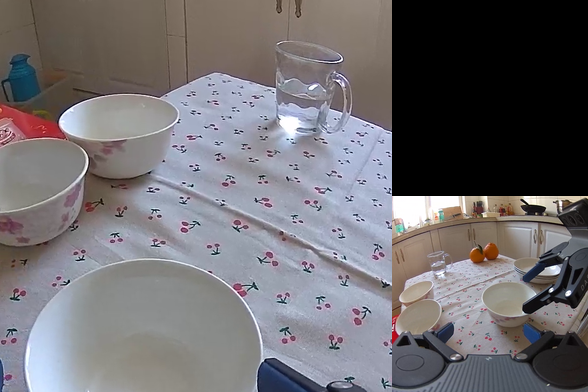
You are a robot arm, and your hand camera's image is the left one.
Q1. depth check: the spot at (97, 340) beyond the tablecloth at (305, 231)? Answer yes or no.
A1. No

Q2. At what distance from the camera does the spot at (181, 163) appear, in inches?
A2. 15.6 inches

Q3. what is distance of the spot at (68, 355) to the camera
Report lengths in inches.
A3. 6.8 inches

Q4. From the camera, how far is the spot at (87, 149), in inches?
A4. 12.9 inches

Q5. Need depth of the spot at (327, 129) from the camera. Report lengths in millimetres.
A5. 472 millimetres

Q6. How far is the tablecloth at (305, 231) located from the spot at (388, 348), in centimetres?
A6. 12.1 centimetres

